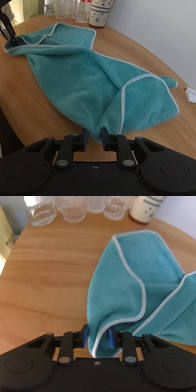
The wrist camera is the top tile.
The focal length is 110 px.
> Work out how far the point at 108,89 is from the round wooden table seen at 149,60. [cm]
22.7 cm
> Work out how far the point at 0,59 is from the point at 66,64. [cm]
24.0 cm
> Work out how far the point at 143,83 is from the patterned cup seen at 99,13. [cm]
30.2 cm
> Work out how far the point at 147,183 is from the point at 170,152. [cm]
3.4 cm
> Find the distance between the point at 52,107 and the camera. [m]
0.208 m
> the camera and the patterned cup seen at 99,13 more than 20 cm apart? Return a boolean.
True
